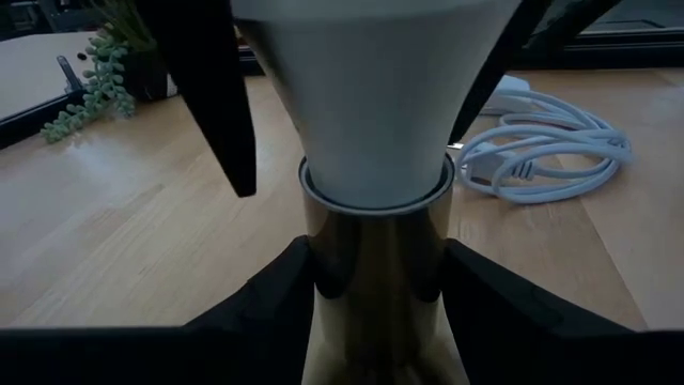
Prompt: From the camera's viewpoint, is pixel column 579, row 48 closer in than the metal socket stem @ column 376, row 268? Reply YES or NO.
Response: NO

Prompt: distance from the metal socket stem @ column 376, row 268 to pixel column 268, row 330, in inches?
Response: approx. 1.4in

Prompt: please estimate depth for pixel column 525, row 108
In inches, please.
Response: approx. 10.8in

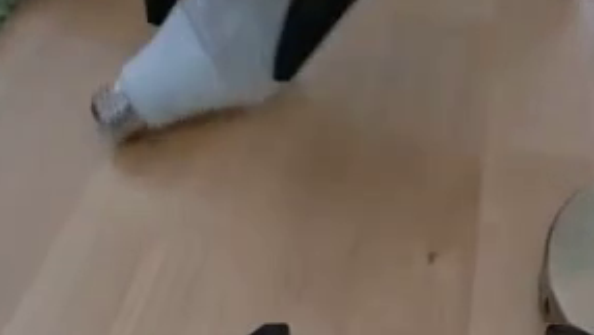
Prompt: distance from the lightbulb @ column 192, row 55 to pixel column 13, row 248, in inches?
Response: approx. 4.4in

Prompt: please estimate depth for the lightbulb @ column 192, row 55
In inches, please.
Response: approx. 12.2in

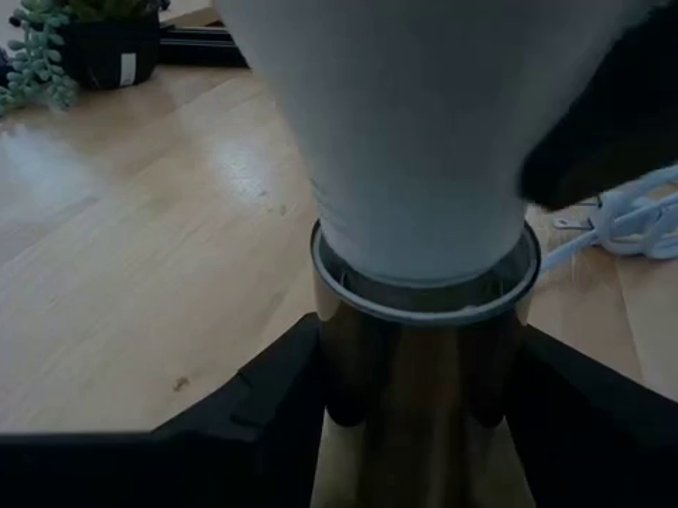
Prompt: distance from pixel column 561, row 194 to pixel column 10, row 172, in inches?
Response: approx. 12.8in

Prompt: please estimate depth for the lightbulb @ column 408, row 141
In inches, please.
Response: approx. 2.0in

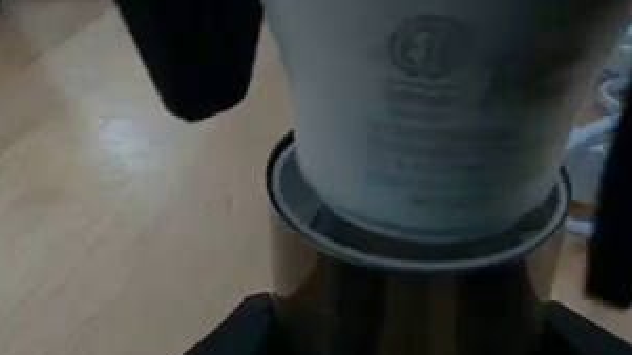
Prompt: distance from the lightbulb @ column 439, row 61 to pixel column 135, row 135, in inches?
Response: approx. 8.8in

Prompt: please estimate depth for the lightbulb @ column 439, row 61
In inches, please.
Response: approx. 2.3in

